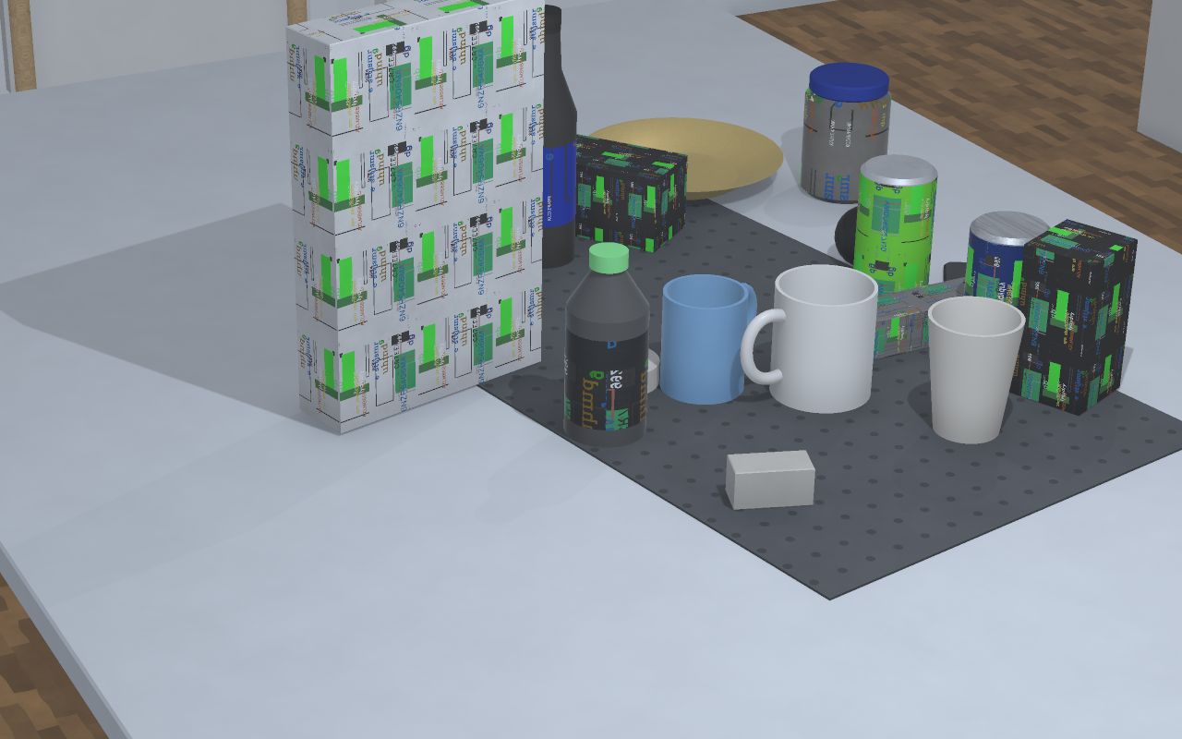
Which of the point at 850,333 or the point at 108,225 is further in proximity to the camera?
the point at 108,225

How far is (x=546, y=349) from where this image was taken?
82.20 inches

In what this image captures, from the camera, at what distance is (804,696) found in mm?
1631

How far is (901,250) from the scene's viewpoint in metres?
2.142

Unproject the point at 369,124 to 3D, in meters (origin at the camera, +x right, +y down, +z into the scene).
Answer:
(-0.164, -0.182, 1.856)

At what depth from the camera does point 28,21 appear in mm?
3217

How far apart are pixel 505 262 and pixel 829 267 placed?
262 millimetres

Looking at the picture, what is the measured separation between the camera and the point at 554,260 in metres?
2.237

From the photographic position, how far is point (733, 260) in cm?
226.1

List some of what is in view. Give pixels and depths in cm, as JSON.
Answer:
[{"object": "box", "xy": [415, 201], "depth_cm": 191.2}]

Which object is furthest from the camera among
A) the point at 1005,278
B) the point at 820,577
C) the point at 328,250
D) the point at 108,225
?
the point at 108,225

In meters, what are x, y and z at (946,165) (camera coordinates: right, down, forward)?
(0.353, -0.202, 2.488)

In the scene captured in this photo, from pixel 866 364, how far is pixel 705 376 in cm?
12.8

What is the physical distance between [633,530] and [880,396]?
0.983ft

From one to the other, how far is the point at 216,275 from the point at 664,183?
409mm

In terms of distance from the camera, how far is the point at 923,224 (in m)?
2.140

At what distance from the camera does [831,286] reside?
2029 millimetres

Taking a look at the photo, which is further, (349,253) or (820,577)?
(349,253)
